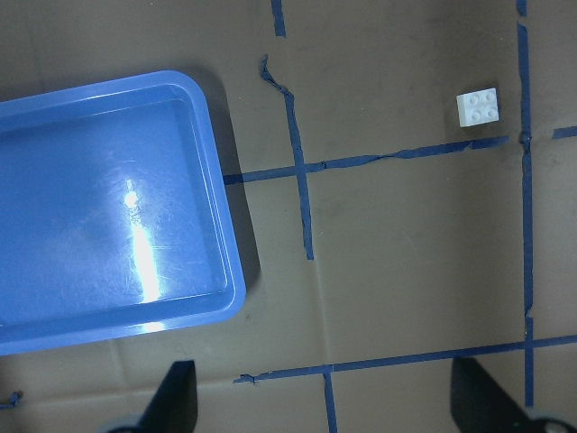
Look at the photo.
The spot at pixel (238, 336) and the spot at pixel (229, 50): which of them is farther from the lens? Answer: The spot at pixel (238, 336).
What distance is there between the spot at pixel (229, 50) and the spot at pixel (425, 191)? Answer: About 0.251 metres.
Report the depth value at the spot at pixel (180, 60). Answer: About 0.425 metres.
